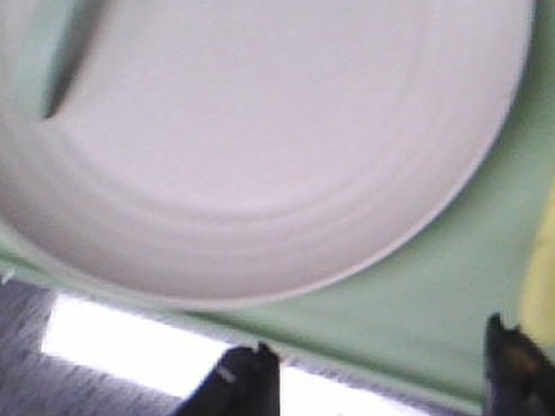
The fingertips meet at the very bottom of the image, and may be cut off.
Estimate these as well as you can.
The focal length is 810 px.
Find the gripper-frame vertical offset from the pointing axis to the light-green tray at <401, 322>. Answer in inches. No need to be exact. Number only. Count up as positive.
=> -3
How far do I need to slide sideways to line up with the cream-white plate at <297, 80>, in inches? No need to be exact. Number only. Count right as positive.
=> -1
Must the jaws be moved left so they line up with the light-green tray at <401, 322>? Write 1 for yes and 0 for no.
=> 0
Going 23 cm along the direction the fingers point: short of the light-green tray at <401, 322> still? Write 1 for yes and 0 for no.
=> 0
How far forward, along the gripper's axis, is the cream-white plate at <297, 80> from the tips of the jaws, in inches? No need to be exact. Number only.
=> 8
